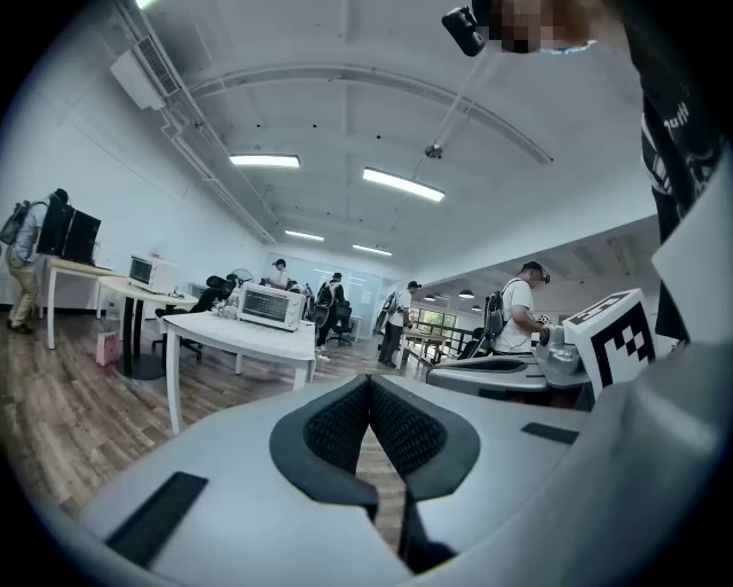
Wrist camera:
The real-world distance between the point at [481, 166] and the point at [399, 372] is approximately 14.5 feet.
From the viewpoint of this photo, the point at [393, 178] is 7.8 feet away.
The camera is separated from the point at [399, 372] by 10.9 feet.
From the lens, the point at [481, 166] is about 8.4 feet away.
The z-distance from the camera to the point at [401, 304] is 12.3 feet.
The z-distance from the camera to the point at [395, 263] is 21.8 feet.
In terms of distance to the camera, between the point at [499, 261] and the point at [459, 323] the larger belongs to the point at [459, 323].
